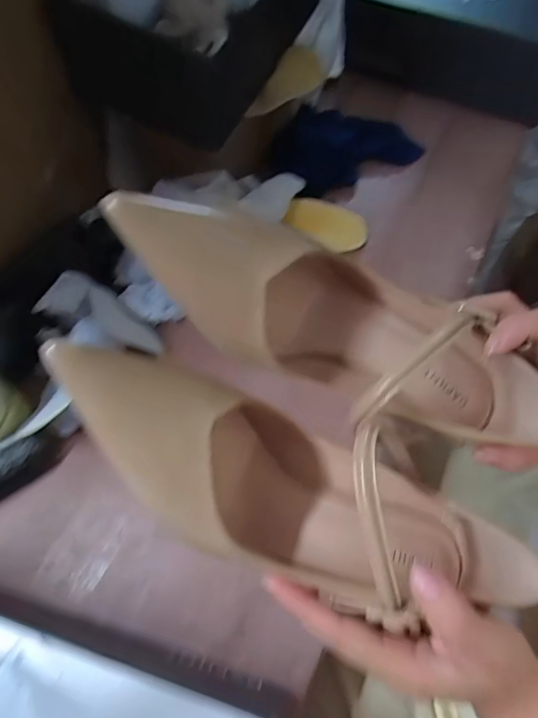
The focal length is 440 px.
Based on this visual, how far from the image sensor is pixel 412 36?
1.930ft

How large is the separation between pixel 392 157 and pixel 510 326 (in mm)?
404

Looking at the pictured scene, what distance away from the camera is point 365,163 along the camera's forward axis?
0.56 meters

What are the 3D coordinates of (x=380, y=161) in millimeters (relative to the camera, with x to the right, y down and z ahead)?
(142, -250, 565)

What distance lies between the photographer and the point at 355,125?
56.6 cm

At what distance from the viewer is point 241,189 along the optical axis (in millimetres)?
503

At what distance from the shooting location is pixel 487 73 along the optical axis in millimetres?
627

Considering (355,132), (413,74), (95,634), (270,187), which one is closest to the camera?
(95,634)

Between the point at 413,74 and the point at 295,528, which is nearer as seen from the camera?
the point at 295,528

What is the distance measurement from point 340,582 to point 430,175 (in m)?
0.53

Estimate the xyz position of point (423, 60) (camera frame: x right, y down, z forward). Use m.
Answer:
(0.216, -0.413, 0.621)

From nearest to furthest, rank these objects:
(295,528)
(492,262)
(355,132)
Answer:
(295,528) → (355,132) → (492,262)

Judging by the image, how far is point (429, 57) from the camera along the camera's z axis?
612 millimetres

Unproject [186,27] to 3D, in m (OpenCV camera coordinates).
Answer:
(-0.064, -0.259, 0.357)

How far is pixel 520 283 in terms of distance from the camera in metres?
1.03

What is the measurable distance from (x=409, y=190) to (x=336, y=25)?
248mm

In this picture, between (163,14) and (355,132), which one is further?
(355,132)

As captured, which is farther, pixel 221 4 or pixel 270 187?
pixel 270 187

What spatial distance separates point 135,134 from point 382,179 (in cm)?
30.1

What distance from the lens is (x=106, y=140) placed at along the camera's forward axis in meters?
0.52

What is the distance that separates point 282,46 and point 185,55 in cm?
16.7

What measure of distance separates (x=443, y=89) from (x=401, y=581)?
2.314ft

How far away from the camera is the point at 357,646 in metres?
0.20
